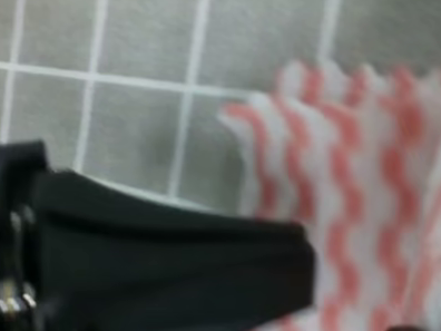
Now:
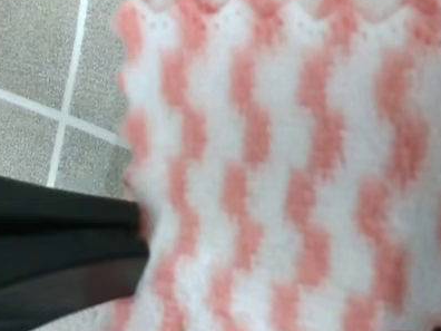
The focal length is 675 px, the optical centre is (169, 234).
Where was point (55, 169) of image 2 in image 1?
hidden
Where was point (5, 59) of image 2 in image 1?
[120, 161]
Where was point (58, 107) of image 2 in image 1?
[166, 192]
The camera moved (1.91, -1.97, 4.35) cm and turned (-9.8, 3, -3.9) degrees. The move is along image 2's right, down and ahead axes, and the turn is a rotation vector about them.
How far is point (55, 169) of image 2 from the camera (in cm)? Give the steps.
In image 1: hidden, so can't triangulate
Estimated depth ≈ 18.3 cm
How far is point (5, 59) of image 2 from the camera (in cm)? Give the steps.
In image 1: (120, 161)
Lens distortion: small
Corrected for the turn = (120, 161) rotated by (9.8, -3, 3.9) degrees = (91, 36)
Shift in x = 91 − 5 = 86 px
Pixels from centre = 91 − 169 = -78 px
Depth = (focal length × move right − pixels from centre × move ahead) / shift = (675 × 1.91 − (-78) × 4.35) / 86 = (1289.25 − (-339.3)) / 86 = 1628.55 / 86 = 18.9 cm
